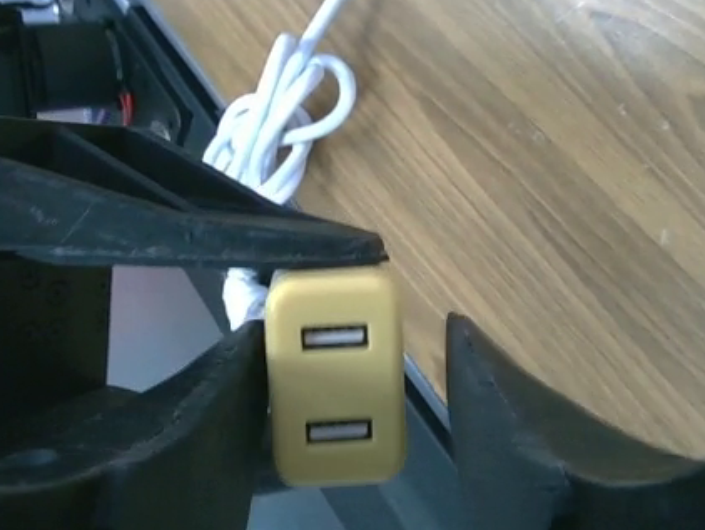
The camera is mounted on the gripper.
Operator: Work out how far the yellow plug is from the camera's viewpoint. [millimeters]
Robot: 126 millimetres
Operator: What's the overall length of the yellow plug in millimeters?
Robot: 42 millimetres
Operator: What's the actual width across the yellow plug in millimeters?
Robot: 25 millimetres
